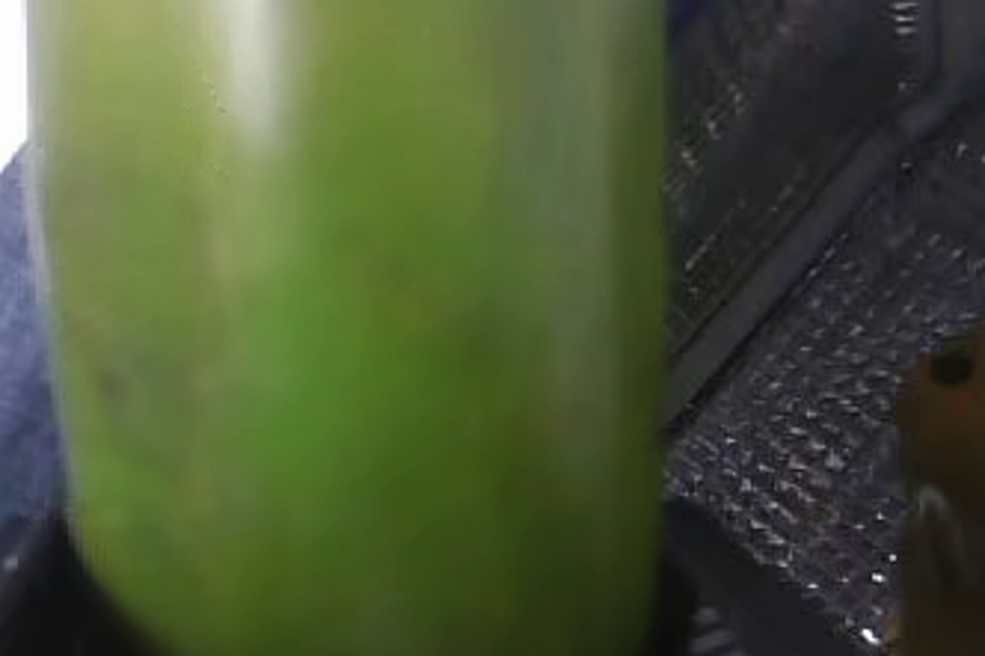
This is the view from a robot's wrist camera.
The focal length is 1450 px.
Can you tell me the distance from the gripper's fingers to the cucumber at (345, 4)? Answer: 6.0 cm
